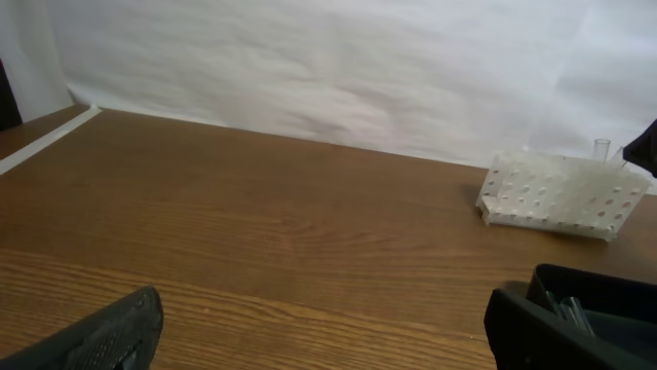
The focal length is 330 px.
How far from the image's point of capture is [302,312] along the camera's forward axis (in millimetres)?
299

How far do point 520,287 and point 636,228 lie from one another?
0.952ft

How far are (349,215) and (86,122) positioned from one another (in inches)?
20.11

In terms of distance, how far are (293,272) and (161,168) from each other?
27.9cm

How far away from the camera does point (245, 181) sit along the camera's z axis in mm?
483

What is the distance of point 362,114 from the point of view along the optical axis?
1.975 ft

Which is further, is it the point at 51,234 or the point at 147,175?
the point at 147,175

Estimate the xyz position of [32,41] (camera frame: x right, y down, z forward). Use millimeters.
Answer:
(-520, -259, 594)

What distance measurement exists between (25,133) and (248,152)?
1.192ft

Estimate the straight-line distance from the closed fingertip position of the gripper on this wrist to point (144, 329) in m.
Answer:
0.049

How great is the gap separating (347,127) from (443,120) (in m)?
0.171

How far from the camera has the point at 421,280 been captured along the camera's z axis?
35.1 cm

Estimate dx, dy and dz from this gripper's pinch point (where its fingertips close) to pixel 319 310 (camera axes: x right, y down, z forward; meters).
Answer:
(-0.002, 0.078, 0.207)

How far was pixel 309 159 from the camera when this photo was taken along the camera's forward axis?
0.567 meters

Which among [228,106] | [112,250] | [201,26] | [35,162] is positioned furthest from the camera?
[228,106]

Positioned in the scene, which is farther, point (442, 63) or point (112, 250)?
point (442, 63)

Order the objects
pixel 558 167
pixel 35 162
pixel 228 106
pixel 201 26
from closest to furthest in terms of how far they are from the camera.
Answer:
pixel 558 167 < pixel 35 162 < pixel 201 26 < pixel 228 106

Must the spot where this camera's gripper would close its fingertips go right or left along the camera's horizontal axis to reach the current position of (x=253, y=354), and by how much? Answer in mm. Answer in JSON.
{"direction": "left", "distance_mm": 54}

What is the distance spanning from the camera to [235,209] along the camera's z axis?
1.385ft

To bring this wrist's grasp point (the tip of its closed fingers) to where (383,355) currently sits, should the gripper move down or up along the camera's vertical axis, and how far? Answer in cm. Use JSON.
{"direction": "down", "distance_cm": 10.3}

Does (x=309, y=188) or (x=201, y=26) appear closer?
(x=309, y=188)

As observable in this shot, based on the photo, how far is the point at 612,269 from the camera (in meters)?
0.400

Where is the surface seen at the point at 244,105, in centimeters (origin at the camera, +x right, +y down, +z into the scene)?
(-14.4, -15.1, 62.5)

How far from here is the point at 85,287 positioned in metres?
0.297

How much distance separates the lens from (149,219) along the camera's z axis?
38.8 centimetres

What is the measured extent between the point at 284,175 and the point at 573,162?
39.8cm

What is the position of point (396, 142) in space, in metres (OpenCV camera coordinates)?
(0.140, -0.081, 0.618)
